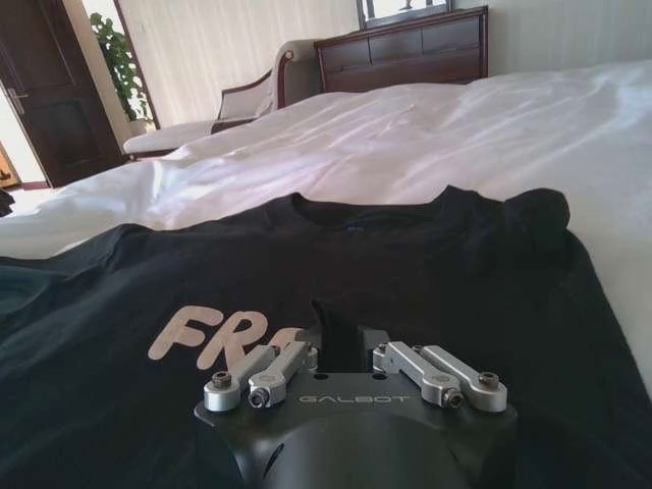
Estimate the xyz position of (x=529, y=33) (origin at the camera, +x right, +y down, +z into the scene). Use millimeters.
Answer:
(1462, -1506, 2770)

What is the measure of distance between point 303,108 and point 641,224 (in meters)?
1.05

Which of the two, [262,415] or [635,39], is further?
[635,39]

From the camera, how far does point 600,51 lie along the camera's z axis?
2675 millimetres

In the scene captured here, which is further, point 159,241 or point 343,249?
point 159,241

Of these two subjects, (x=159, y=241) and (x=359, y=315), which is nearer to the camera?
(x=359, y=315)

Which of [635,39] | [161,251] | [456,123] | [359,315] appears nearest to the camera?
[359,315]

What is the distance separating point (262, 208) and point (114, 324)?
0.675 ft

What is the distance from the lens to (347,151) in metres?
0.63

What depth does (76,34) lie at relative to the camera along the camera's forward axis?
4253 millimetres

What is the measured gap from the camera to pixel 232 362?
0.802 feet

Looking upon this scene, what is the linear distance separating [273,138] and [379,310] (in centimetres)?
70.0

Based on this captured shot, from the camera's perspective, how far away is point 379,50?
2714 mm

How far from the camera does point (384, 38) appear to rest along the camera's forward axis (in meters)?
2.67

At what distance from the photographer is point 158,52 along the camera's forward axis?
12.646ft

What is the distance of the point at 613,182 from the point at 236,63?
3.78 metres

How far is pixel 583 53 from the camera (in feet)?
8.90

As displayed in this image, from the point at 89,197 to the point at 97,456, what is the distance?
1.628 ft

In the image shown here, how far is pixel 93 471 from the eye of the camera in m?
0.19

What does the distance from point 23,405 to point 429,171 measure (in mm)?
435

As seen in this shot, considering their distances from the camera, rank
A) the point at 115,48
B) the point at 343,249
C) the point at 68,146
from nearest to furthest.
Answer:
the point at 343,249
the point at 68,146
the point at 115,48

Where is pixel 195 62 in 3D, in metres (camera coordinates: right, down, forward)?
(-1.198, -1.761, 3.772)

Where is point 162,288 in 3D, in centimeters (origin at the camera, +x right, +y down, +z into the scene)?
(-12.5, 3.3, 31.4)
